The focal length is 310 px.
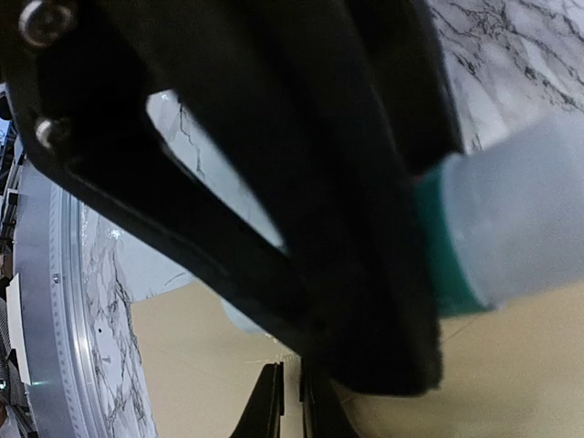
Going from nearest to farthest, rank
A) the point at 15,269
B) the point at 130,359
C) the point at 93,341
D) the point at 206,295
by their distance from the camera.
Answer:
the point at 206,295 → the point at 130,359 → the point at 93,341 → the point at 15,269

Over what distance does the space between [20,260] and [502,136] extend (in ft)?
2.28

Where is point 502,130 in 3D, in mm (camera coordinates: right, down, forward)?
(63, -25, 73)

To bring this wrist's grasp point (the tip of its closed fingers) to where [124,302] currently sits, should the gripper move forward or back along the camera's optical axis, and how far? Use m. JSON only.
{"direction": "forward", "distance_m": 0.080}

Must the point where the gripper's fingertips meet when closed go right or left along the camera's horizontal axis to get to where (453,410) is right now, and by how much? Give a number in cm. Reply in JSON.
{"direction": "right", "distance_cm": 4.7}

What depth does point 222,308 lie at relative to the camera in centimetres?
12.3

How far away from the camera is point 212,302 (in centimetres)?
12.6

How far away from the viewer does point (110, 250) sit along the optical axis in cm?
19.0

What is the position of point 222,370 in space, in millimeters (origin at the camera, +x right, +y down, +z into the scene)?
(-26, 63, 118)

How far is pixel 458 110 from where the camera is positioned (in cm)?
8.2

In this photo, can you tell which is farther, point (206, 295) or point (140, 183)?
point (206, 295)

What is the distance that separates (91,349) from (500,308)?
0.864 feet

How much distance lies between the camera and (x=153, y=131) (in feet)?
0.15

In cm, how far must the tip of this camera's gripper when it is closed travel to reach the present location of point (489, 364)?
6.2

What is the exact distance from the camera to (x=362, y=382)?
1.55 inches

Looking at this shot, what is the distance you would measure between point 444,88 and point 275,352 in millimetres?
97

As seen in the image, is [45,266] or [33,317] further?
[33,317]

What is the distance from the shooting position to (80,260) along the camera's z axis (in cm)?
22.9

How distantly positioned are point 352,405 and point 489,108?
0.10m

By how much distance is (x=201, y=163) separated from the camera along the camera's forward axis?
0.471 feet

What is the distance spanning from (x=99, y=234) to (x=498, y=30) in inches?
10.04

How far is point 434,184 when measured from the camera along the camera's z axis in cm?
3.3

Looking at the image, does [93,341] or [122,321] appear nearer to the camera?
[122,321]

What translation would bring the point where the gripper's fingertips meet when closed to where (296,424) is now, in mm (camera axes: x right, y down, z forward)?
(3, 23, 3)

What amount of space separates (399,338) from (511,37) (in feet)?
0.34

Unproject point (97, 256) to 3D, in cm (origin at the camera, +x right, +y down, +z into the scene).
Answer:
(-13.9, 2.9, 20.5)

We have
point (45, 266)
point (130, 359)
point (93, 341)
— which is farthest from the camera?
point (45, 266)
